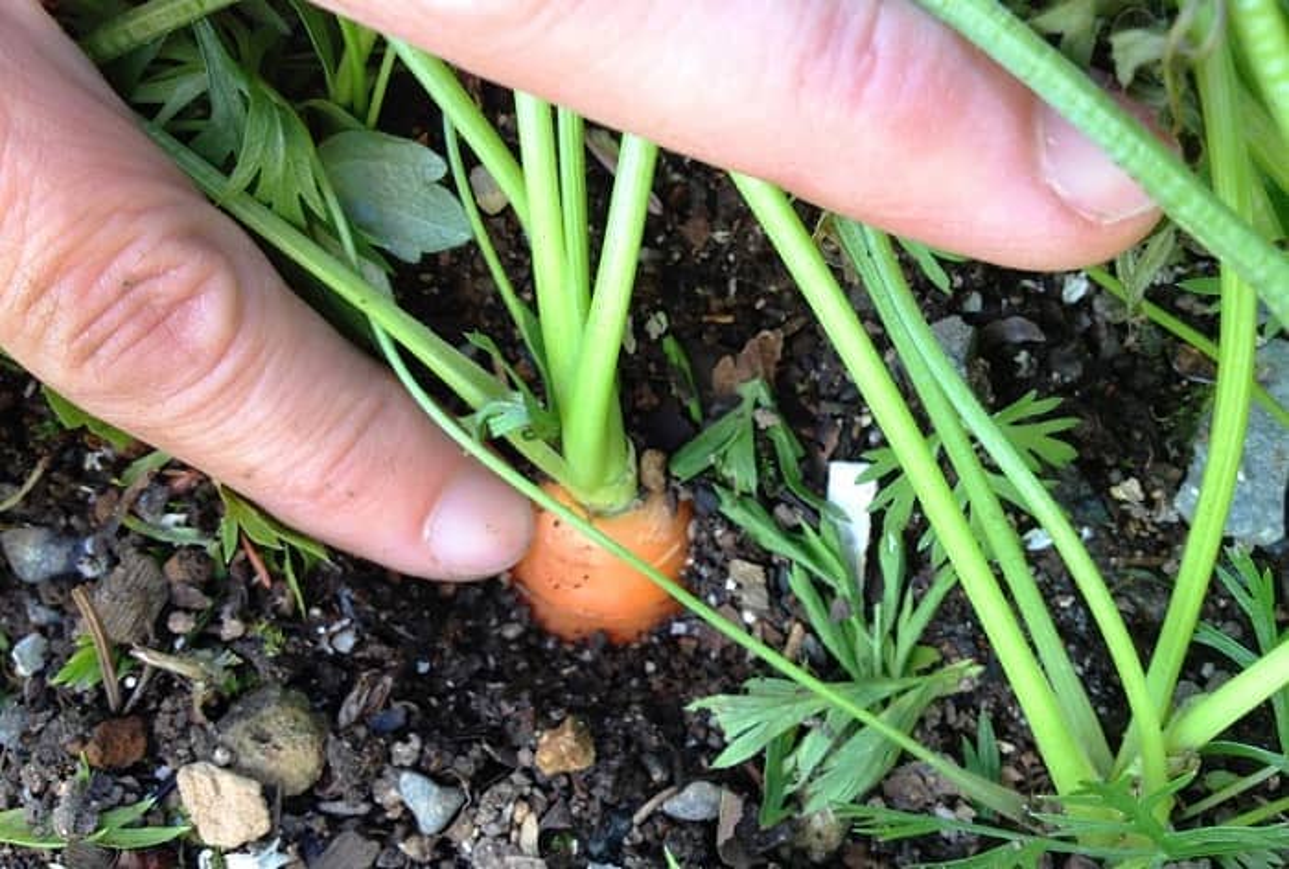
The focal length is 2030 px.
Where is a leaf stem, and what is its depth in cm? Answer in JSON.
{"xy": [1225, 387], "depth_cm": 16.7}
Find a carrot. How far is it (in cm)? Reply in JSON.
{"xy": [599, 575], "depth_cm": 21.5}
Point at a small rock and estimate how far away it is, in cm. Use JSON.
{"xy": [277, 739], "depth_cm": 20.2}
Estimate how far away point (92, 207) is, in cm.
17.7
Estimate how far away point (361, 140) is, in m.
0.20
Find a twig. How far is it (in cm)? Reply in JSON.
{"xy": [100, 647], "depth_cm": 20.3}
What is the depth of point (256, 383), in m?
0.19
